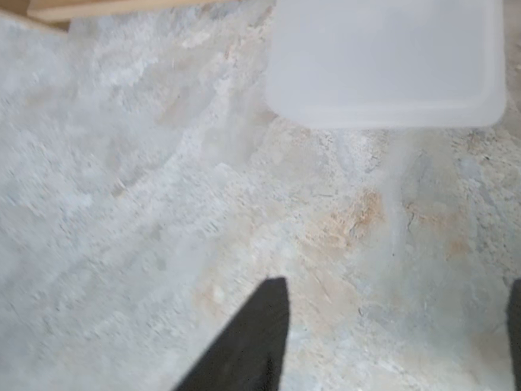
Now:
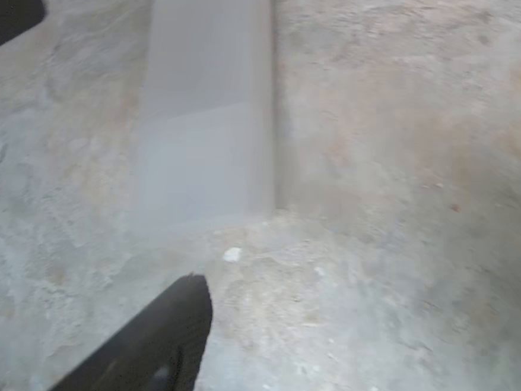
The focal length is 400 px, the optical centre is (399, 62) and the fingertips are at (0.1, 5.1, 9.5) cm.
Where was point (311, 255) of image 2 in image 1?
out of view
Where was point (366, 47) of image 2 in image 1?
[59, 333]
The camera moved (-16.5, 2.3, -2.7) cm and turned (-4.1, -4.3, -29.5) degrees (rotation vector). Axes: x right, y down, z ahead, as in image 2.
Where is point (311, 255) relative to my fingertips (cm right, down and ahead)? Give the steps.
In image 1: out of view, so can't triangulate
Depth ≈ 20.2 cm
Right of the camera ≈ -4.4 cm
Down from the camera ≈ 9.1 cm
Offset = (right, down, depth) - fingertips = (-4.4, 9.1, 20.2) - (0.1, 5.1, 9.5) = (-4.5, 4.0, 10.7) cm
Between the fingers? no
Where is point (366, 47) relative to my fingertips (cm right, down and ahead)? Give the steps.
In image 1: (59, 333)
Lens distortion: small
With the camera's turn undone = (59, 333) rotated by (4.1, 4.3, 29.5) degrees = (43, 105)
Shift in x = 43 - 366 = -323 px
Pixels from centre = 43 - 399 = -356 px
Depth = (focal length * move right - pixels from centre * move ahead) / shift = (400 * (-16.5) - (-356) * (-2.7)) / (-323) = (-6600 - 961.2) / (-323) = -7561.2 / (-323) = 23.4 cm
Right of the camera = (x - centre x) * depth / focal length = (366 - 399) * 23.4 / 400 = -1.9 cm
Down from the camera = (y - centre y) * depth / focal length = (47 - 62) * 23.4 / 400 = -0.9 cm
Offset = (right, down, depth) - fingertips = (-1.9, -0.9, 23.4) - (0.1, 5.1, 9.5) = (-2.0, -6.0, 13.9) cm
Between the fingers? no
